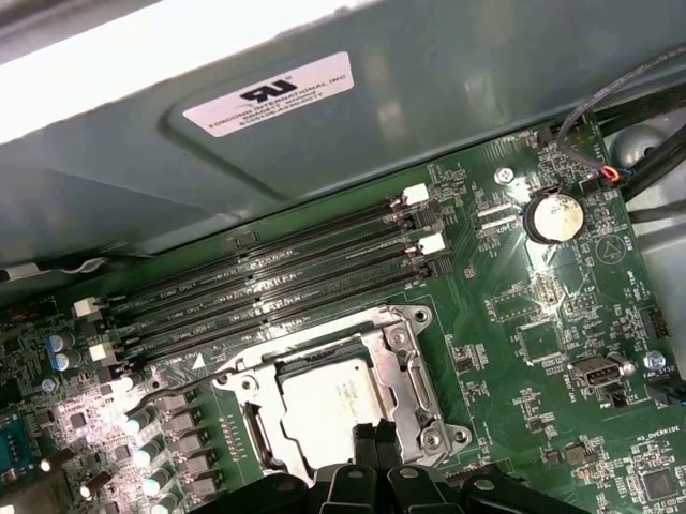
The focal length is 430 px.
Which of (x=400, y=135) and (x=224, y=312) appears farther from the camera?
(x=224, y=312)

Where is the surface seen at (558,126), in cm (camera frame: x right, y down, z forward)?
(8.6, -5.4, 16.7)

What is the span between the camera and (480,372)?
0.604ft

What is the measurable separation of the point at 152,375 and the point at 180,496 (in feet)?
0.192

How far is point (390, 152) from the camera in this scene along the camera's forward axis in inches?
6.04

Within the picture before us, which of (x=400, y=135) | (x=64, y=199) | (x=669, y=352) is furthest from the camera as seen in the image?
(x=669, y=352)

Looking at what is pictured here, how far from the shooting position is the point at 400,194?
0.174m

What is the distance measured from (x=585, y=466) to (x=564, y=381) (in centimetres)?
3.8

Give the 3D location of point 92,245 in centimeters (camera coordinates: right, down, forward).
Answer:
(-9.1, -0.6, 15.4)

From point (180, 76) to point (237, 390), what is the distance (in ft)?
0.503

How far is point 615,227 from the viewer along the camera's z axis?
0.178 metres

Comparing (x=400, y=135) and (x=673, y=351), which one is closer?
(x=400, y=135)

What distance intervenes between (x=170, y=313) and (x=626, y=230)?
202 mm

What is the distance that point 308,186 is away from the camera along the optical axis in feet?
0.547

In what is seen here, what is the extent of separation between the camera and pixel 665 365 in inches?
6.99

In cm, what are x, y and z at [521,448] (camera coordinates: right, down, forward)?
(7.9, 8.1, 18.4)

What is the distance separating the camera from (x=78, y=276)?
0.627ft

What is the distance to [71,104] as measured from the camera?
0.198 feet

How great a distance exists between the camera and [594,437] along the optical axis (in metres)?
0.181

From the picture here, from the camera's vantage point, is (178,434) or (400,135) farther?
(178,434)

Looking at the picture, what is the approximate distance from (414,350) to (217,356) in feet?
0.290

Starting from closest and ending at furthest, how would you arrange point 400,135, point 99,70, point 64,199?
point 99,70
point 64,199
point 400,135

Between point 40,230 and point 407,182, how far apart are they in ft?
0.435
